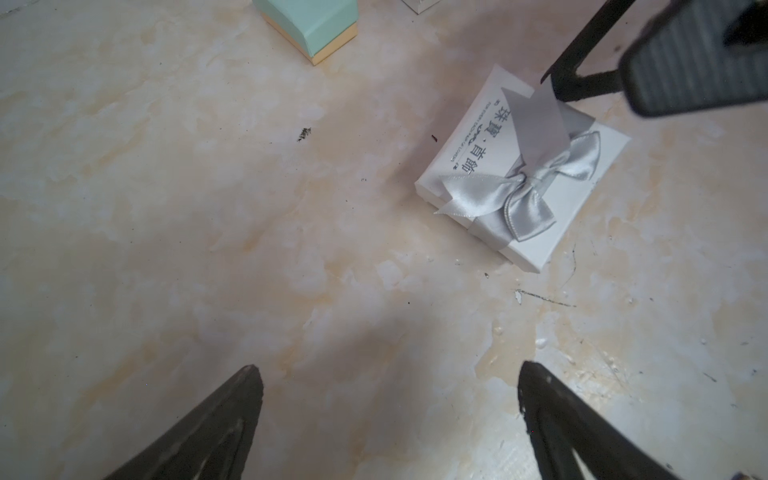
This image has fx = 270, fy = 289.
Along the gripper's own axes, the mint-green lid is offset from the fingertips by 5.5 cm to the left, 12.7 cm up and 18.1 cm forward.
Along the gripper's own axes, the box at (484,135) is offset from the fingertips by 5.0 cm to the right, 6.5 cm up and 8.2 cm forward.
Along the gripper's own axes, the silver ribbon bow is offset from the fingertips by 4.8 cm to the right, 4.2 cm up and 6.2 cm forward.
